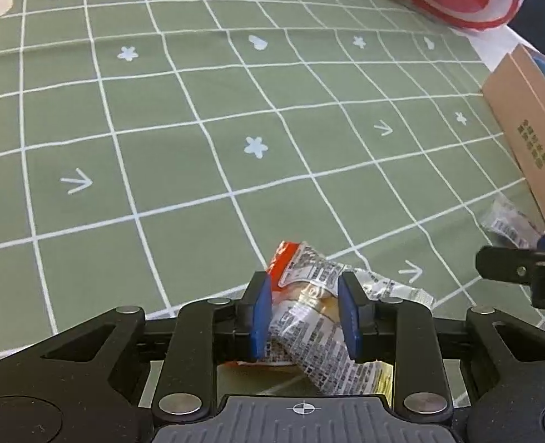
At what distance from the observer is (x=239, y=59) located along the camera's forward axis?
0.906ft

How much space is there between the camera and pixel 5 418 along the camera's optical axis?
0.05 meters

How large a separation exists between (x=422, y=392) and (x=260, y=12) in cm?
33.2

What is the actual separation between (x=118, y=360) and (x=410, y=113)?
28.4 centimetres

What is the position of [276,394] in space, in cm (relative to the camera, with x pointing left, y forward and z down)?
(-0.1, 16.0, 7.1)

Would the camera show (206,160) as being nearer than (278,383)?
No

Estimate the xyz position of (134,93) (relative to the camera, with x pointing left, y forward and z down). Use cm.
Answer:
(8.3, 23.0, -7.4)

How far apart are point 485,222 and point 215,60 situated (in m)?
0.22

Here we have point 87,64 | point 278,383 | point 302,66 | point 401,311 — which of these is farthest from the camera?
point 302,66

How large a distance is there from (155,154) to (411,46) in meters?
0.29

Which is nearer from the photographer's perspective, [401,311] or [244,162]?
[401,311]

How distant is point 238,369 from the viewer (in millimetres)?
162

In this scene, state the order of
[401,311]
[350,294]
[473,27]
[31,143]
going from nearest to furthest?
[401,311] < [350,294] < [31,143] < [473,27]

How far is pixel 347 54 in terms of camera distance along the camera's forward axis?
12.64 inches

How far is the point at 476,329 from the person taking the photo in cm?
8.4

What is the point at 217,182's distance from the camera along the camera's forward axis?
0.21m

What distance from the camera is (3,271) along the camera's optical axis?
15.2 centimetres

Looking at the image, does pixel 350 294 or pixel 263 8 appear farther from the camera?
pixel 263 8

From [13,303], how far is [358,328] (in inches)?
5.41

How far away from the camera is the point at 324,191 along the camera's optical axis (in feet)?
0.76

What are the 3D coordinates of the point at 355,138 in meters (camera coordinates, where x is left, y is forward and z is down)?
(-0.054, 0.264, -0.054)

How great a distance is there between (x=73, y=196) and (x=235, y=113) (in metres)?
0.11

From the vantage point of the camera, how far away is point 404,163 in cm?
26.5
